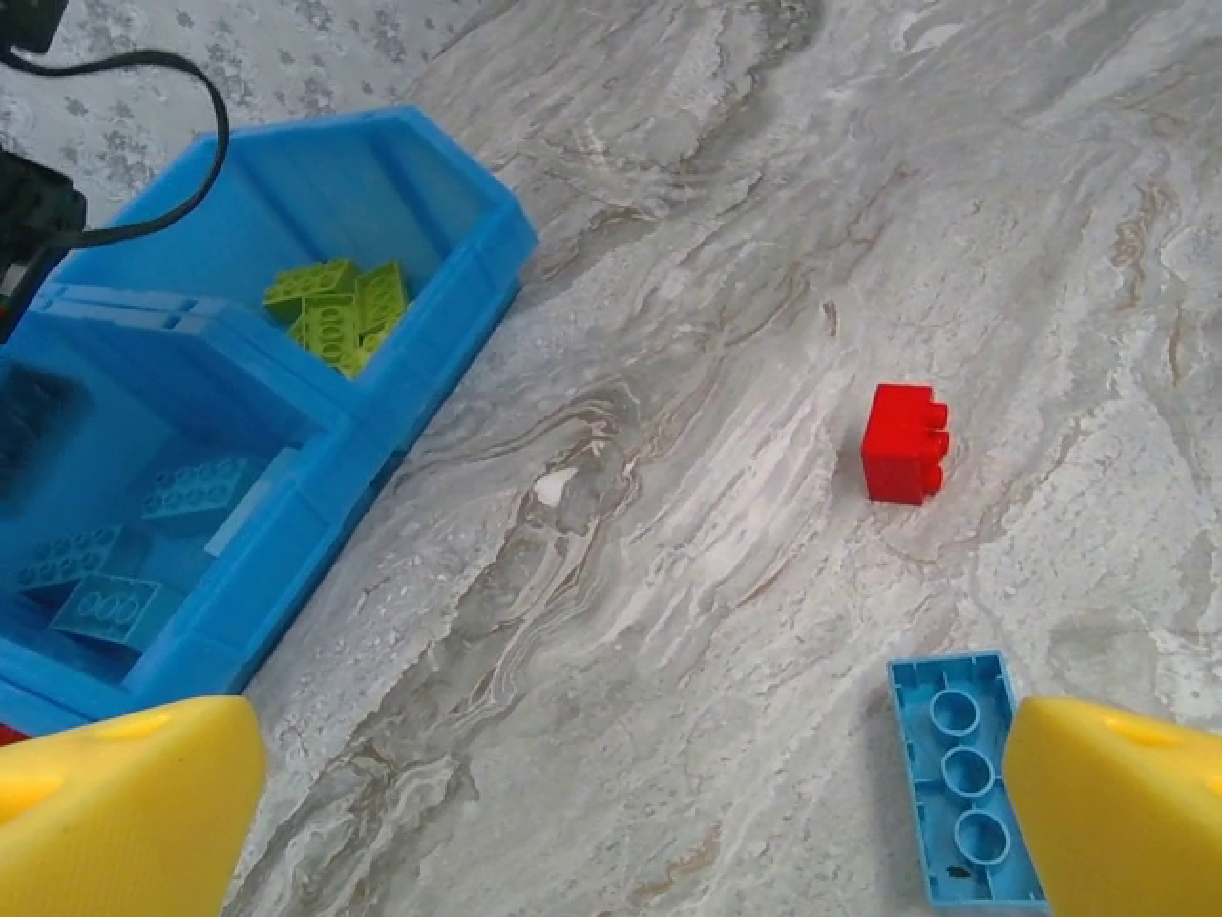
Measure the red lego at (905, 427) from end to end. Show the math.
Actual size ≈ 4.2 cm
Endpoints: (901, 502), (908, 386)
Size in pixels = √((908 - 901)² + (502 - 386)²) = 116 px
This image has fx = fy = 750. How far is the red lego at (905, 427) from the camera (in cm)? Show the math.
Depth = focal length · actual size / size in pixels = 750 · 4.2 / 116 = 27.2 cm
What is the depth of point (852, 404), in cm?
31.1
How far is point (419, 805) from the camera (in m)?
0.274
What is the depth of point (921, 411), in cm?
26.1
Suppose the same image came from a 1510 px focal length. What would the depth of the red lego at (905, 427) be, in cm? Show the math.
Depth = focal length · actual size / size in pixels = 1510 · 4.2 / 116 = 54.7 cm
